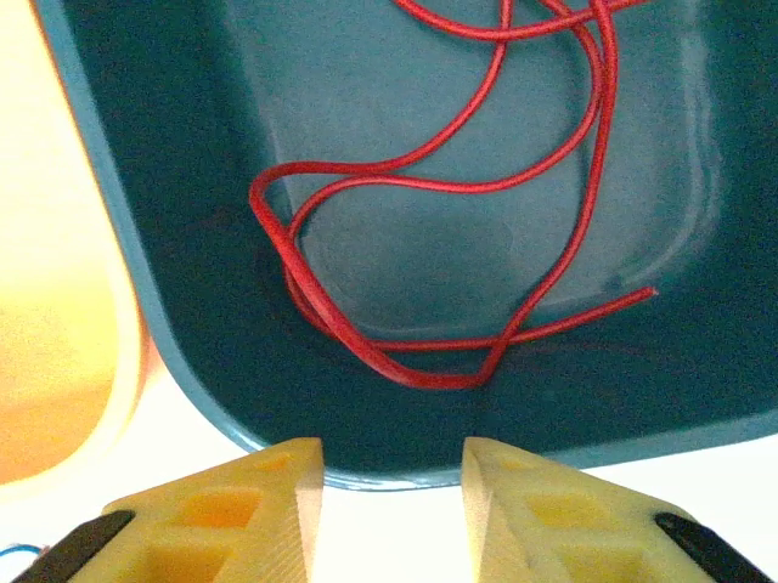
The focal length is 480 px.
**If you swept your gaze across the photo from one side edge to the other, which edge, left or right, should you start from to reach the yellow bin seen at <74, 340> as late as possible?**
right

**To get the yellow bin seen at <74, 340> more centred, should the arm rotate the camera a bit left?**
yes

